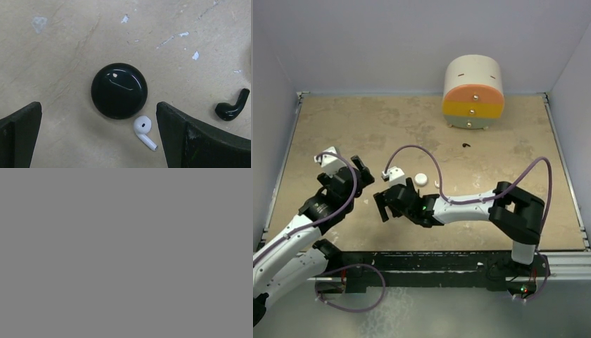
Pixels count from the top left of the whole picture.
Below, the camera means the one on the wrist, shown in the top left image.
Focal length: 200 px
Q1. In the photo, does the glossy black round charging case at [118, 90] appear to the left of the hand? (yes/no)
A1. no

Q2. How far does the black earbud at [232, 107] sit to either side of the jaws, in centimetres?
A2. 11.0 cm right

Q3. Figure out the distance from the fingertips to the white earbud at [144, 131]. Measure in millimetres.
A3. 51 mm

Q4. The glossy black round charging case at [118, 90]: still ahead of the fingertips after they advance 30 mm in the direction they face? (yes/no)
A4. no

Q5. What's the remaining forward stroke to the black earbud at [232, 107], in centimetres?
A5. 0.6 cm

